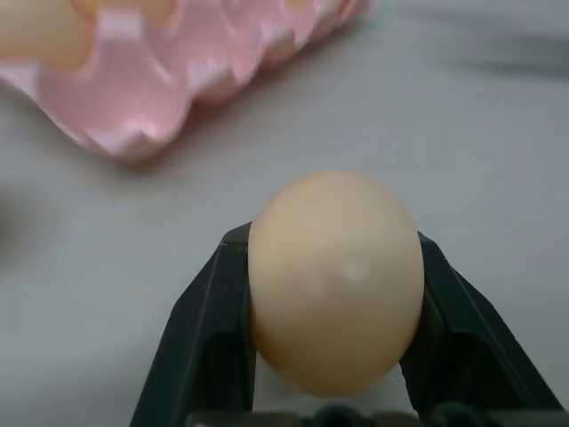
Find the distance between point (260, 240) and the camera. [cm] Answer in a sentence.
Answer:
Relative to the camera, point (260, 240) sits at a depth of 7.0 cm.
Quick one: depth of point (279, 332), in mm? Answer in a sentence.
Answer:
Relative to the camera, point (279, 332) sits at a depth of 64 mm.
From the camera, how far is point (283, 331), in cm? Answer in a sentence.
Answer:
In this image, the depth of point (283, 331) is roughly 6.4 cm.
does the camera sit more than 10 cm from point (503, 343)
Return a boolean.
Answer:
False
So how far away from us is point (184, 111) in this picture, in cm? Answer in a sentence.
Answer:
Point (184, 111) lies at roughly 12.8 cm from the camera.
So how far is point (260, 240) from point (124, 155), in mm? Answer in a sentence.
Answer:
Point (260, 240) and point (124, 155) are 69 mm apart.
